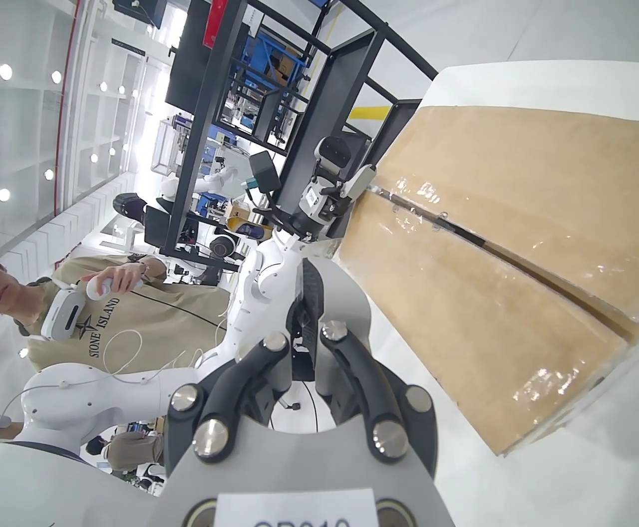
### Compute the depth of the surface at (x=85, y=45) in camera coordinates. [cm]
Approx. 326.9 cm.

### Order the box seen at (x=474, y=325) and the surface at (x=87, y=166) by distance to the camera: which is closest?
The box seen at (x=474, y=325).

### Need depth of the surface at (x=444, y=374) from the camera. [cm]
Approx. 21.7 cm.

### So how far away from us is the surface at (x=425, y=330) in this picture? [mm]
Approx. 242 mm.

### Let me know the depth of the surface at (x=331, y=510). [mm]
Approx. 45 mm.

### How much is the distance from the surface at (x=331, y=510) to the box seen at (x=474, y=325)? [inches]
Approx. 8.1 in.

